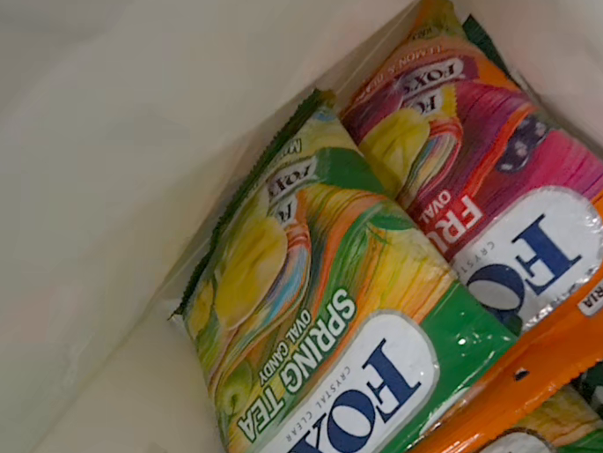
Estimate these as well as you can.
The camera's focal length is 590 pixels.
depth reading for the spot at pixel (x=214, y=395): 25.5 cm
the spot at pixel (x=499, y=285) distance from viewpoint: 20.2 cm
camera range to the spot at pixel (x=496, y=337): 18.4 cm
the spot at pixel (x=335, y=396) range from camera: 21.1 cm
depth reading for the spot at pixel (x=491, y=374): 19.6 cm
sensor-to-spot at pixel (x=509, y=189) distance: 20.7 cm
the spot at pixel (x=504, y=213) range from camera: 20.6 cm
